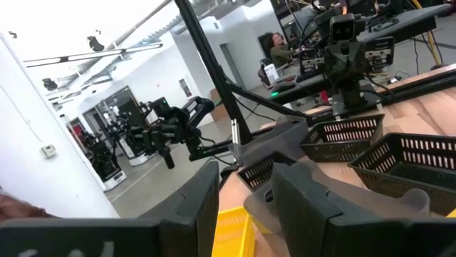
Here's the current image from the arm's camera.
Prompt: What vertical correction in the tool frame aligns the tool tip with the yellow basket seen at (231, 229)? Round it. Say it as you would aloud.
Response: Ten inches down

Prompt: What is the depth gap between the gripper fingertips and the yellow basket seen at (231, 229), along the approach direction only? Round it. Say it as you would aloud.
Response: Nine inches

